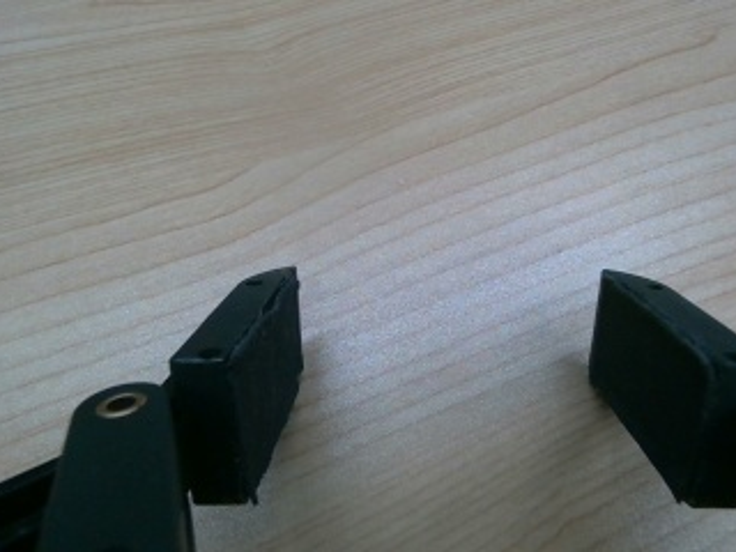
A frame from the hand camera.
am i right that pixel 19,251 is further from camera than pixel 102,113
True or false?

False.

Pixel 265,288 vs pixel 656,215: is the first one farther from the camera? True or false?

False.

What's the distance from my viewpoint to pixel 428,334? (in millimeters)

110 millimeters.

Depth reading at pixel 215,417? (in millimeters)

66 millimeters.

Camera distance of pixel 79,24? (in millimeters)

174 millimeters.

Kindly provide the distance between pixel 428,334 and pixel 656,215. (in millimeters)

68 millimeters.

